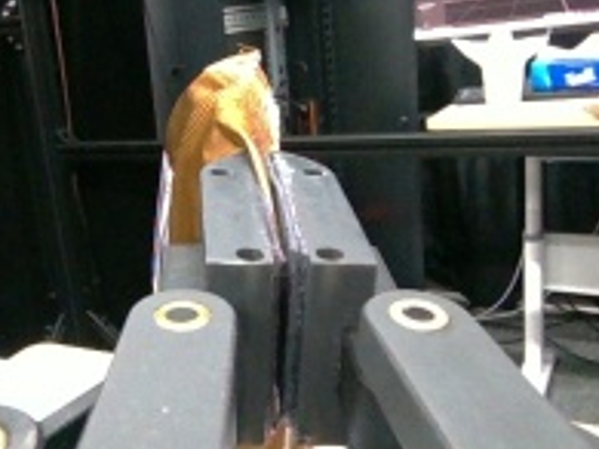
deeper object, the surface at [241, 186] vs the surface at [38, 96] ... The surface at [38, 96].
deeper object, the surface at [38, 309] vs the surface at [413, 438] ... The surface at [38, 309].
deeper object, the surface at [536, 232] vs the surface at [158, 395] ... The surface at [536, 232].
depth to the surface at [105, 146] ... 4.9 ft.
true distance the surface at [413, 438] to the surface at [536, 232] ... 5.6 ft.
